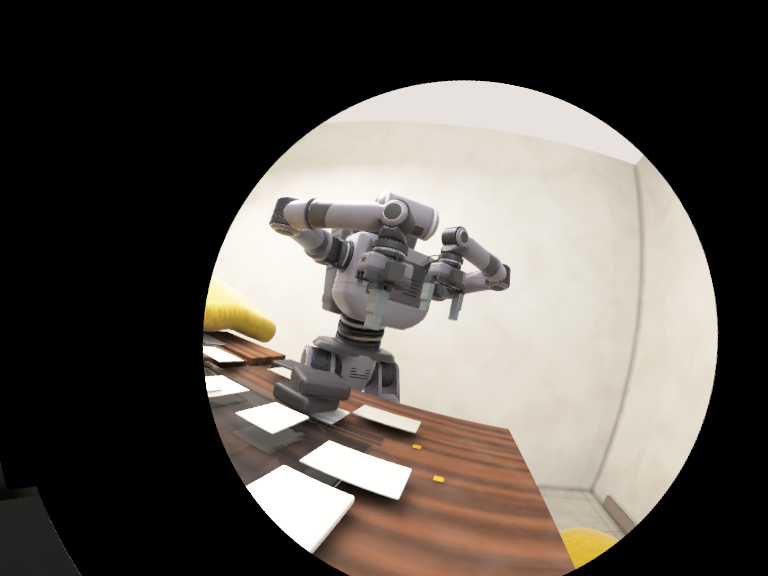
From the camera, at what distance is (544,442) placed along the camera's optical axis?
5.312ft

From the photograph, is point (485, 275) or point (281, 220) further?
point (485, 275)

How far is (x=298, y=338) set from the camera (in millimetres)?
2228

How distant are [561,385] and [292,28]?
2166 mm

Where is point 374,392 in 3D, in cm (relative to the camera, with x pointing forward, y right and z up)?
(111.6, -3.8, -41.8)

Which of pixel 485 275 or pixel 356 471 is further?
pixel 485 275

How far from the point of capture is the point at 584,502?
4.160ft

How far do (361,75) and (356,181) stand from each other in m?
2.50

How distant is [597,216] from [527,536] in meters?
2.33

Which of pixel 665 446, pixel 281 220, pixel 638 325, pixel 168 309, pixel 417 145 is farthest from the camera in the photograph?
pixel 417 145

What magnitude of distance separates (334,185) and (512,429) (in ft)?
7.78

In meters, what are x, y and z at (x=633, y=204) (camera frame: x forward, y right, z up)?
(1.693, 2.028, 0.679)

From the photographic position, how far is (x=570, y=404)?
1621 millimetres

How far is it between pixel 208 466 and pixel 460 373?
2.01m

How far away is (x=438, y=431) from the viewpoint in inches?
17.71

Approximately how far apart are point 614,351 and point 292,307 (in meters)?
2.50

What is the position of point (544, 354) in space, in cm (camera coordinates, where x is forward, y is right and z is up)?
(174.0, 108.9, -45.1)

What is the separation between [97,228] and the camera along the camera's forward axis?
2.6 cm

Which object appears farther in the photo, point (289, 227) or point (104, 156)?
point (289, 227)

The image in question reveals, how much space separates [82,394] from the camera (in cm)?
2.2

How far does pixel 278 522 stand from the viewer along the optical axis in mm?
135

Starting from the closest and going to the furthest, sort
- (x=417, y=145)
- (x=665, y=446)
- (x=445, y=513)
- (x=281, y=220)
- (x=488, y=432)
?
(x=445, y=513) → (x=488, y=432) → (x=281, y=220) → (x=665, y=446) → (x=417, y=145)

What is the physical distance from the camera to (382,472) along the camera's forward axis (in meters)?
0.24
